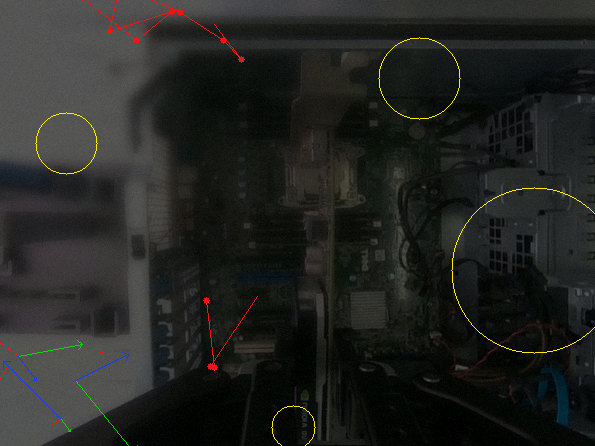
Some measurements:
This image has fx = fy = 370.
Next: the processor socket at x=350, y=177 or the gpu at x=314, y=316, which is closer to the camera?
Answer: the gpu
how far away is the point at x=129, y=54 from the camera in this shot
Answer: 0.272 m
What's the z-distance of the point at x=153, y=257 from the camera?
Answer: 0.291 m
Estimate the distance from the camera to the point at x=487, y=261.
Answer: 0.447 m
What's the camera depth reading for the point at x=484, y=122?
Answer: 0.443 m
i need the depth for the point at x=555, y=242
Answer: 0.361 m
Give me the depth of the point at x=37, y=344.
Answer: 0.449 m
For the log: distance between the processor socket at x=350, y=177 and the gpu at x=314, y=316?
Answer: 0.306 m
